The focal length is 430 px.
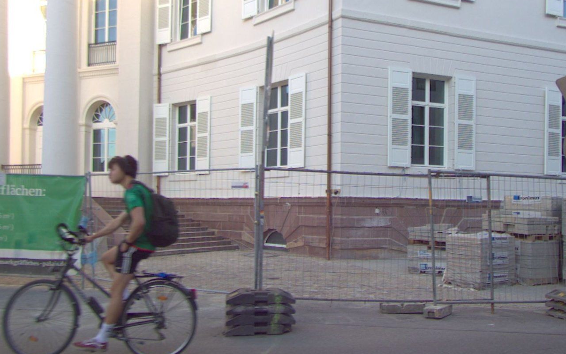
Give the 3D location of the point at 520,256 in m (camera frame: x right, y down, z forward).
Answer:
(4.79, 1.54, 8.44)

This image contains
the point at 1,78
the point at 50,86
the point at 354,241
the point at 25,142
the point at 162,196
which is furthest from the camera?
the point at 25,142

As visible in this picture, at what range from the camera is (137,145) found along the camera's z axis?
56.6 feet

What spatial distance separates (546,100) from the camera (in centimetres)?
1382

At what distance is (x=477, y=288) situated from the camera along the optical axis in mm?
7694

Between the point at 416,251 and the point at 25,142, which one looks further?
the point at 25,142

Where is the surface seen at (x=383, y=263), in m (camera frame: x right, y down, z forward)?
(2.56, 2.08, 10.72)

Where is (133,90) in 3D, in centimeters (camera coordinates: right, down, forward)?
(-574, -316, 1732)

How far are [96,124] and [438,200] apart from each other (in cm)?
1379

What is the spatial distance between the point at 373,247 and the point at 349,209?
129cm

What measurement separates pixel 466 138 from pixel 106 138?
13.8 meters

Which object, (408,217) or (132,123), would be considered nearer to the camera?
(408,217)

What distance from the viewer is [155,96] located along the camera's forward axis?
1776 cm

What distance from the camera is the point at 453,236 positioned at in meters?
8.33

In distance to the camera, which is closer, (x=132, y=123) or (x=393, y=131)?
(x=393, y=131)

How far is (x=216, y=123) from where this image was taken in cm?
1586

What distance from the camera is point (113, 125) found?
57.9 feet

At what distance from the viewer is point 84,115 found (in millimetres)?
18437

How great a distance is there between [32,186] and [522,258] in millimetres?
9405

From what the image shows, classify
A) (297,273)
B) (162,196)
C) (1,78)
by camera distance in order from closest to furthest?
(162,196) < (297,273) < (1,78)

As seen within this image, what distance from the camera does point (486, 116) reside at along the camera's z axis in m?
13.3

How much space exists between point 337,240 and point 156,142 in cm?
907

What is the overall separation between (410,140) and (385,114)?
1.25 m
